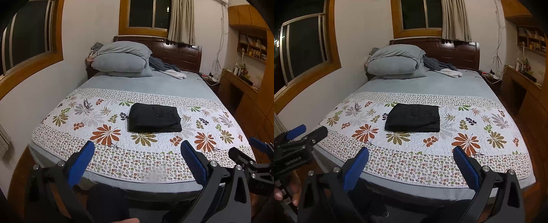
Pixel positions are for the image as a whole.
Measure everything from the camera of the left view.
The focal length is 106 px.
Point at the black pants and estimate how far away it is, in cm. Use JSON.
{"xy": [154, 118], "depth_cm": 64.6}
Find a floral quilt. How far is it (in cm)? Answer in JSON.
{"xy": [106, 151], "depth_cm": 50.3}
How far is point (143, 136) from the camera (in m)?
0.602
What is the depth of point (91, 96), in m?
0.934
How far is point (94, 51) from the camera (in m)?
1.832
